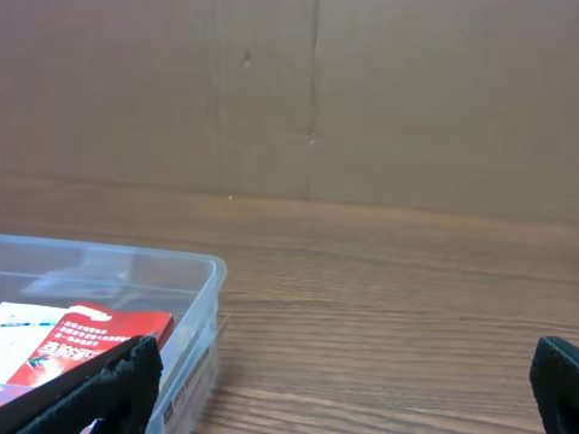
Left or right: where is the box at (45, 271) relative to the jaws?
Left

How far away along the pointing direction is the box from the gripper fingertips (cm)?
19.4 centimeters

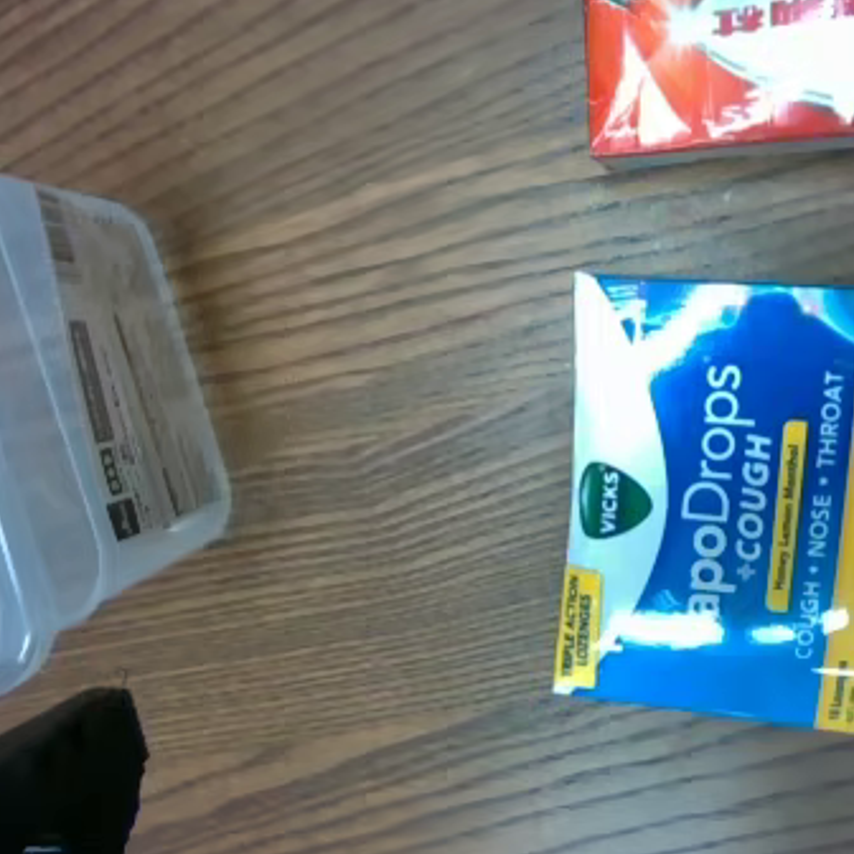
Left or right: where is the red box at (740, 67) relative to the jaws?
Right

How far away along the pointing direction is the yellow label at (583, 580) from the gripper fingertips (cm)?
10.7 centimeters

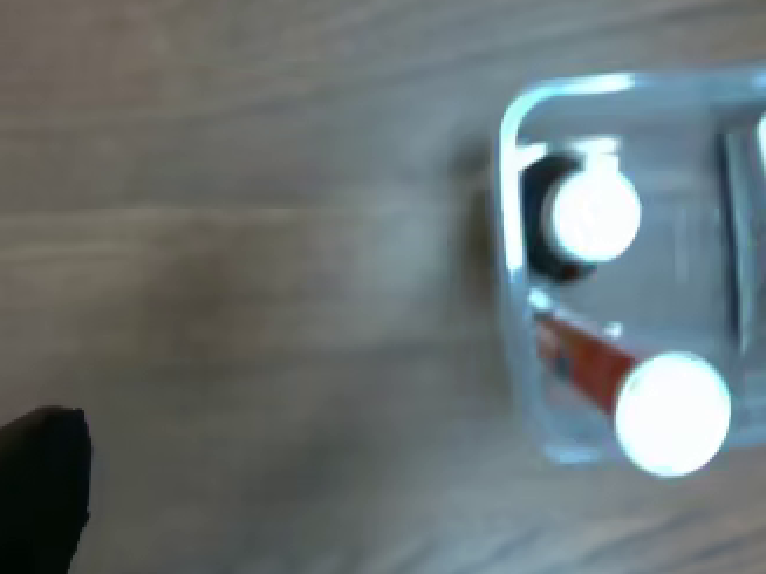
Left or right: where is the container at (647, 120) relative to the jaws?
Right

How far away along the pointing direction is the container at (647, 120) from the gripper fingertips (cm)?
27.6 centimeters

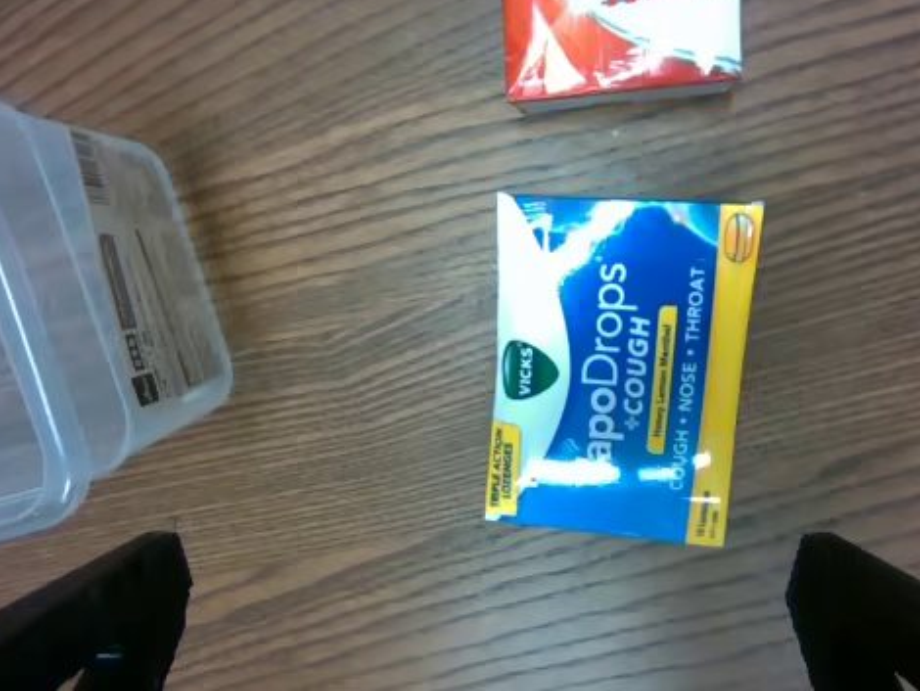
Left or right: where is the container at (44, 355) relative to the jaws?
Left

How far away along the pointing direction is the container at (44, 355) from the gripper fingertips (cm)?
6.2 centimeters

